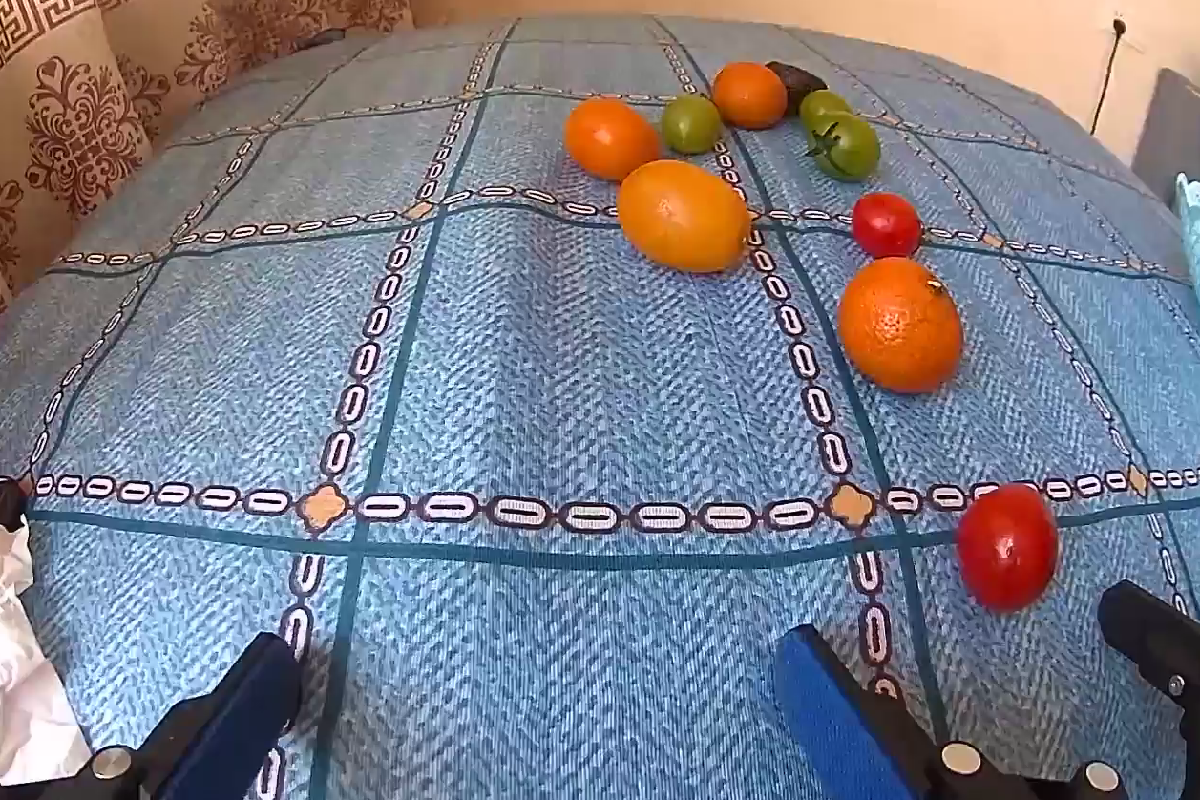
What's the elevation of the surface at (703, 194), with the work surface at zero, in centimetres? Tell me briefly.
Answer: It's 2.5 cm up.
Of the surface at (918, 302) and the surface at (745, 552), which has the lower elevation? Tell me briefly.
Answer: The surface at (745, 552) is lower.
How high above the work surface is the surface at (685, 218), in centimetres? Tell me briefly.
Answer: It's 2.0 cm up.
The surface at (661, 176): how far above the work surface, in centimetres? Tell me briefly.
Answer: It's 2.8 cm up.
